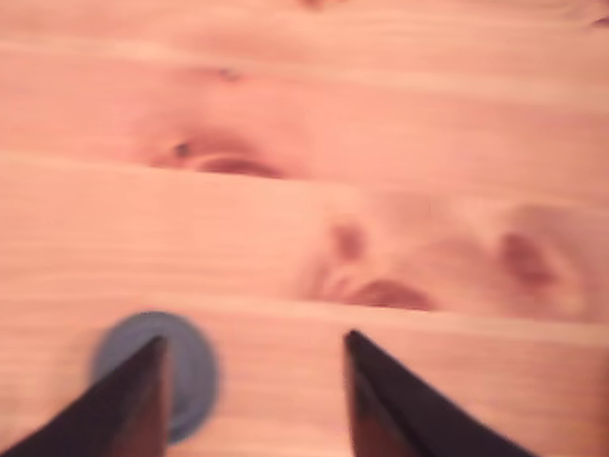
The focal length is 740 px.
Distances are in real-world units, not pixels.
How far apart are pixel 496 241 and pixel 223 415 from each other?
0.402 ft

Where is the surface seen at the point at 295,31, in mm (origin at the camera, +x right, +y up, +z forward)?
(-4, 82, 307)

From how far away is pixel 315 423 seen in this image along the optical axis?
256 millimetres

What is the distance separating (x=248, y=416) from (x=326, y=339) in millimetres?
38

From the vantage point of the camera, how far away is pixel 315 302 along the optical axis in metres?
0.270

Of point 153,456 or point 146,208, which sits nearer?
point 153,456

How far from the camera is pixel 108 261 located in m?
0.260

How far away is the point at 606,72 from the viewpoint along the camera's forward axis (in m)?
0.337

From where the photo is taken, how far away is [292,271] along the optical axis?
272 millimetres

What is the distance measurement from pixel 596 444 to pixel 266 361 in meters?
0.118

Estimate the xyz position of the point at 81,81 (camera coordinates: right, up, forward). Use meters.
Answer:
(-0.090, 0.059, 0.289)

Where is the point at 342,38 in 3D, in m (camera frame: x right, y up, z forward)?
(0.016, 0.080, 0.311)

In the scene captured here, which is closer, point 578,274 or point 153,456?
point 153,456

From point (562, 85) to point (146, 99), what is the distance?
0.177m

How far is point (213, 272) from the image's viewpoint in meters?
0.266

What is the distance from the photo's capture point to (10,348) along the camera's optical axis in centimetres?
24.5

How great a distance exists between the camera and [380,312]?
0.274m

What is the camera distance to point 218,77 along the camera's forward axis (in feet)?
0.967

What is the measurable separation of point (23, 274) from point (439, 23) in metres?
0.201

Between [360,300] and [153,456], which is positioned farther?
[360,300]
